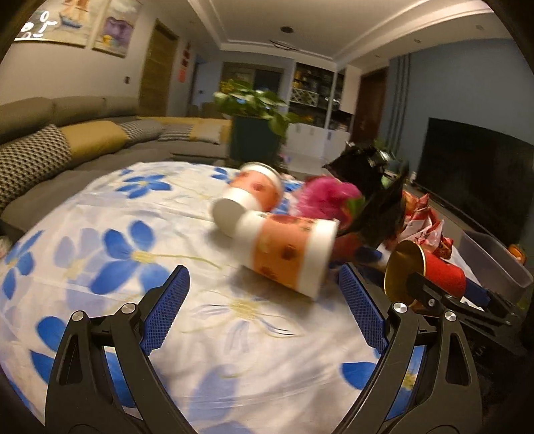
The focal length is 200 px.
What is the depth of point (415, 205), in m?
0.220
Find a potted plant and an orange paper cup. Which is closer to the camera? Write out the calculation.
Potted plant: at (258, 125), depth ≈ 57.2 cm
Orange paper cup: at (288, 249), depth ≈ 15.3 cm
Depths: 15.3 < 57.2
Answer: orange paper cup
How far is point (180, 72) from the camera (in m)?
2.910
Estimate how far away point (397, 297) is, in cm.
15.6
